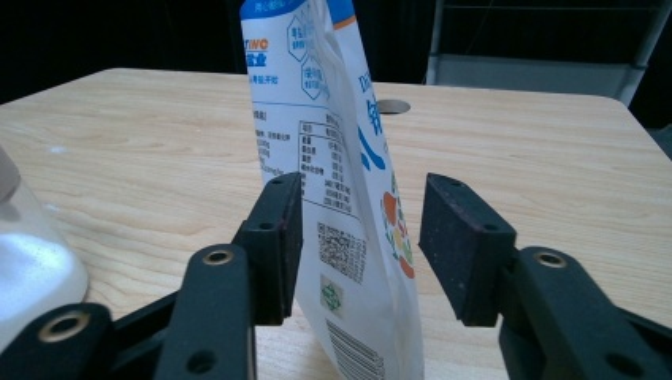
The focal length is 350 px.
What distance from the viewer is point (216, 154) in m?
0.334

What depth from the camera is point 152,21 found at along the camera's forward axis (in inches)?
46.26

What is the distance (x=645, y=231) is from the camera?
0.215m

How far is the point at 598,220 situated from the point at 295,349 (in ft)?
0.689

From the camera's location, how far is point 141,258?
0.222 metres

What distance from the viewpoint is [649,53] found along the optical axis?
1.195 m

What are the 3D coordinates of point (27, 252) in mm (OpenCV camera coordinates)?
(-157, 32, 175)

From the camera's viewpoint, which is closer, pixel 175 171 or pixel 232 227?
pixel 232 227

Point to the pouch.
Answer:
(317, 119)

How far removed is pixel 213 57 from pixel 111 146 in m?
1.175

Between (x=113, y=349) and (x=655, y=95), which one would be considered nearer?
(x=113, y=349)

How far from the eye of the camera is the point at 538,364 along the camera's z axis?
0.204 feet

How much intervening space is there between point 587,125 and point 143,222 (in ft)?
1.343

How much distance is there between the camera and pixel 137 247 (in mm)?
231

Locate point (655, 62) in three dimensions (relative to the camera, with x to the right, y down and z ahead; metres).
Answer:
(1.128, -0.449, 1.209)

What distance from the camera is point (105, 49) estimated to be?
43.01 inches

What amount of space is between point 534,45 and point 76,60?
1.611 meters

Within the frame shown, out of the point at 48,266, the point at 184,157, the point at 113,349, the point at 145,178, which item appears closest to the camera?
the point at 113,349
